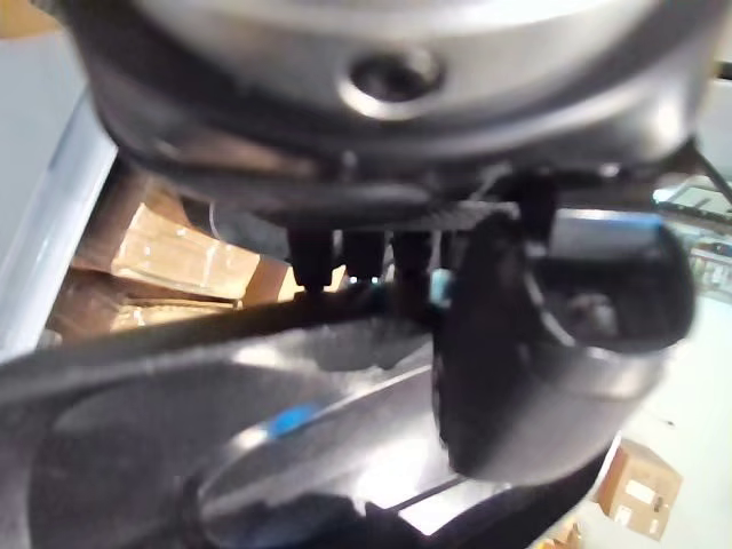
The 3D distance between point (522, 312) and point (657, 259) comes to 1.1 inches.
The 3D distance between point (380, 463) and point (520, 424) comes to 2.6 inches.
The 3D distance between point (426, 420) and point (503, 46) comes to 4.2 inches.
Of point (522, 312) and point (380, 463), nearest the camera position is point (522, 312).
